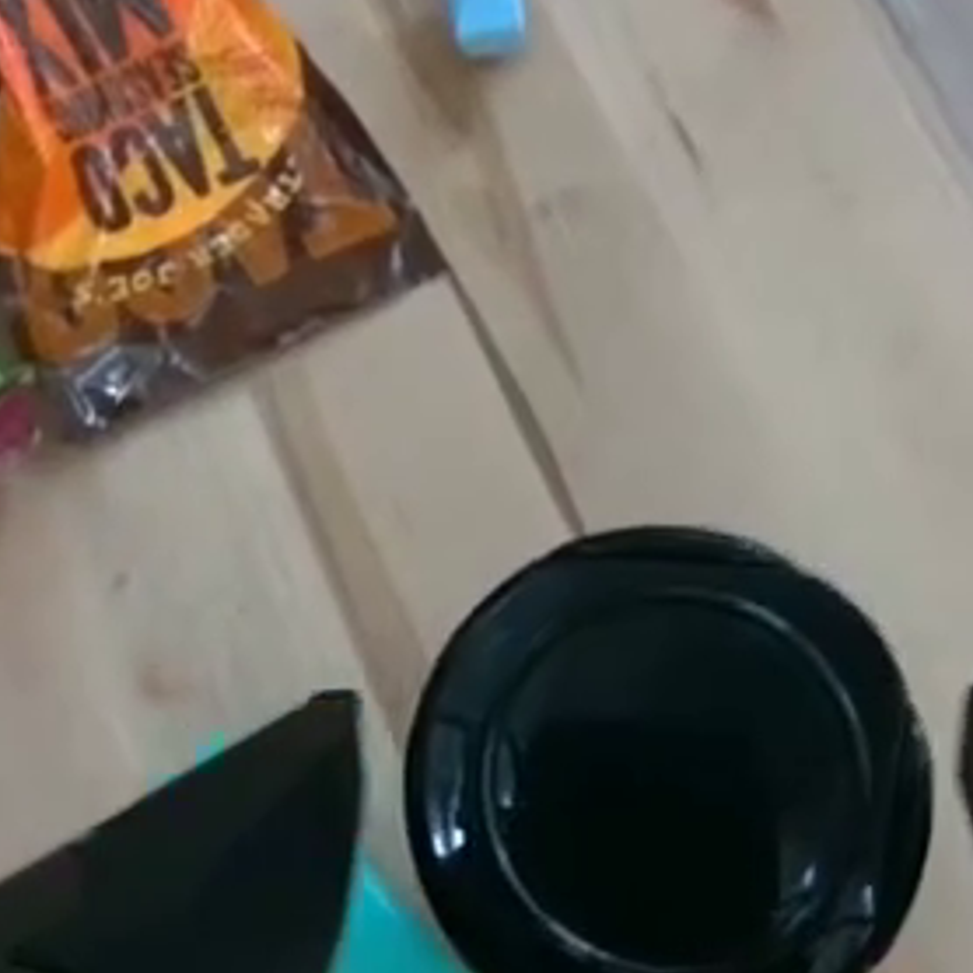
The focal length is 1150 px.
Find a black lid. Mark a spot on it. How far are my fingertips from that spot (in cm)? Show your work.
Where the fingertips would meet: pixel (693, 752), depth ≈ 10.9 cm
Black lid: pixel (670, 785), depth ≈ 9.4 cm
Forward = object depth - fingertip depth = 9.4 - 10.9 = -1.5 cm
Right of the fingertips ≈ -0.3 cm
Down from the fingertips ≈ 0.0 cm
Straight-line distance = √(forward² + right² + down²) = √((-1.5)² + (-0.3)² + 0.0²) = 1.5 cm
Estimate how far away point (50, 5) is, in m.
0.212
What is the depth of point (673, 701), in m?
0.095
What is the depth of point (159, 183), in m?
0.220
